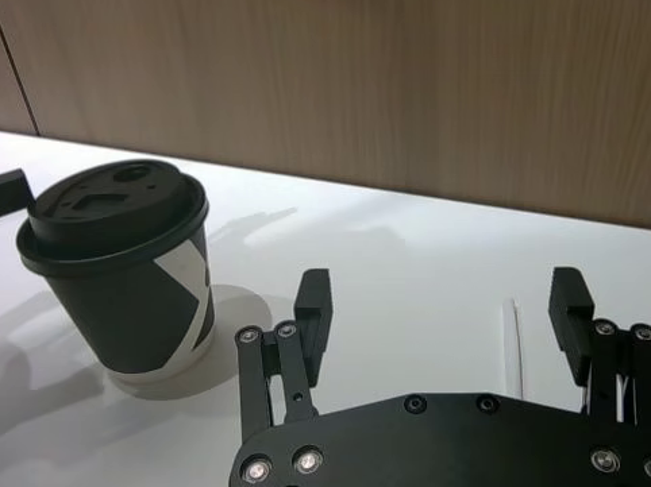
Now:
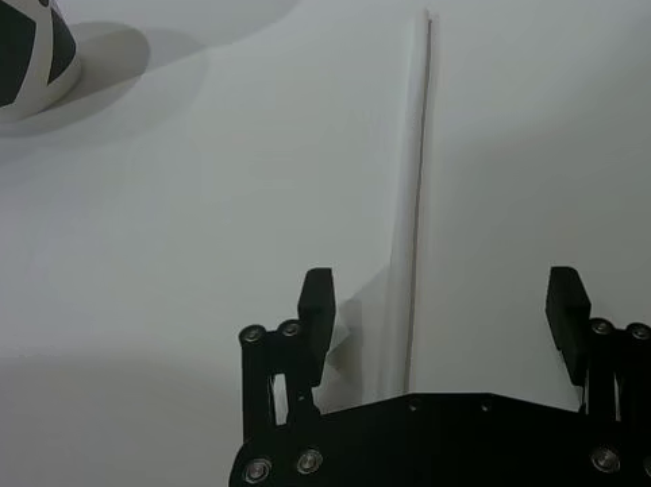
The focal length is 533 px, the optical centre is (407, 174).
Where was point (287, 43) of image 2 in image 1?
[389, 319]
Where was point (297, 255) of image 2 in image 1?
out of view
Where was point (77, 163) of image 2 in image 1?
[210, 431]
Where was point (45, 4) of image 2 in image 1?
[207, 285]
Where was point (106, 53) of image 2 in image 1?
[233, 317]
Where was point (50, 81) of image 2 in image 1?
[194, 348]
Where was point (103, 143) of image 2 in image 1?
[233, 411]
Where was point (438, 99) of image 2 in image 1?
[528, 386]
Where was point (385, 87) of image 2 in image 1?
[480, 370]
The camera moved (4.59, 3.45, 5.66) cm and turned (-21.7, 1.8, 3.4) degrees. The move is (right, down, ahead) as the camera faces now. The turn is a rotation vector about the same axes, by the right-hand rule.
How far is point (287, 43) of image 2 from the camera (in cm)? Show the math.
Match in image 1: (389, 319)
Lens distortion: small
With the camera's turn undone = (389, 319) rotated by (21.7, -1.8, -3.4) degrees = (375, 115)
Parallax in x = 375 - 287 = 88 px
Pixels from centre = 375 - 407 = -32 px
Depth = (focal length * move right - pixels from centre * move ahead) / parallax = (533 * 4.59 - (-32) * 5.66) / 88 = (2446.47 - (-181.12)) / 88 = 2627.59 / 88 = 29.9 cm
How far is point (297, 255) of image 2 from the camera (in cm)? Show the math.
Match in image 1: out of view, so can't triangulate
Estimated depth: about 20.8 cm
